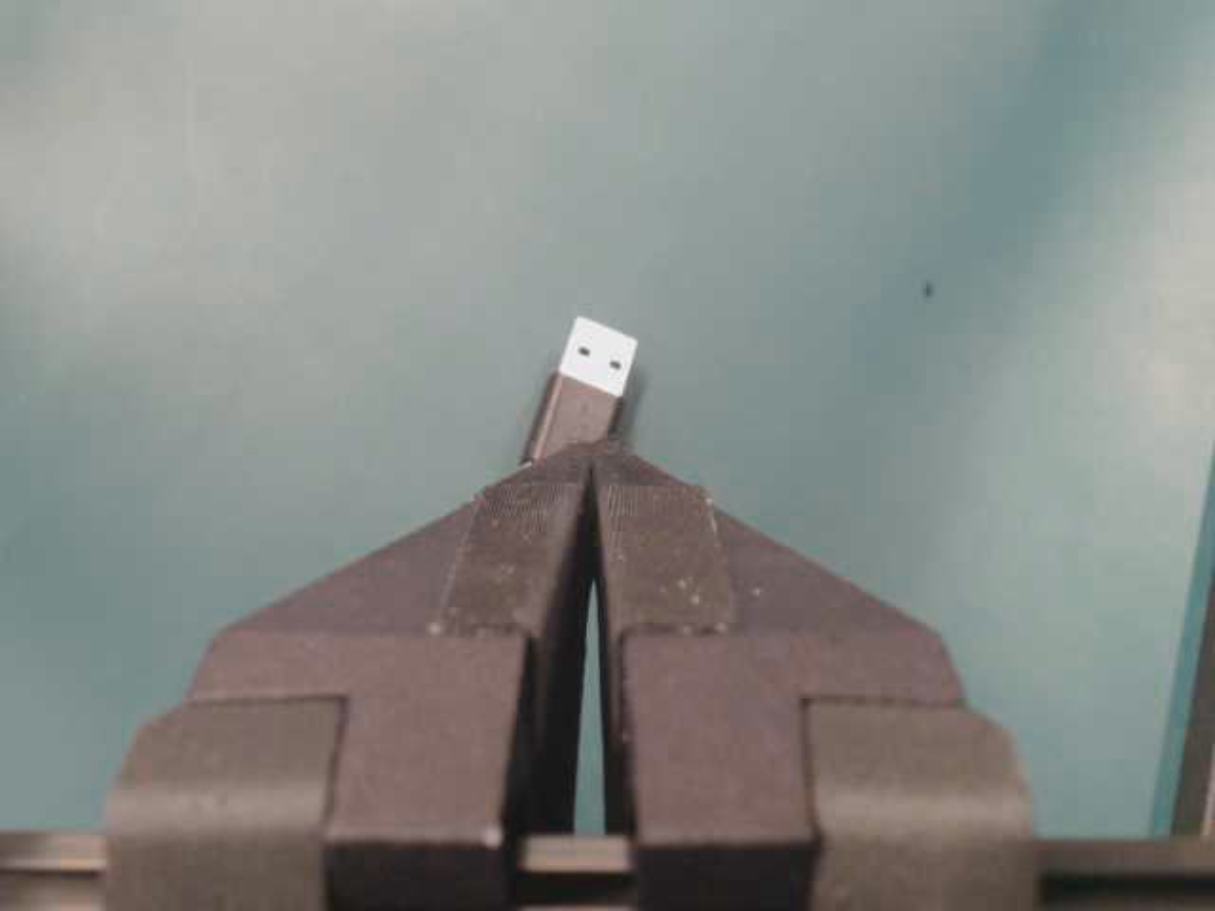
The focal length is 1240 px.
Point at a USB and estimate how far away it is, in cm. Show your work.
Position in the image: (583, 391)
Edges: (549, 387), (617, 412)
Size in pixels = sqrt((617 - 549)**2 + (412 - 387)**2) = 72 px
Real size ~ 1.0 cm
Distance = focal length * real size / size in pixels = 1240 * 1.0 / 72 = 17.2 cm
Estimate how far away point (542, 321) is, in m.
0.205
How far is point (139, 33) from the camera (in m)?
0.204
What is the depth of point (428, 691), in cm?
7.9
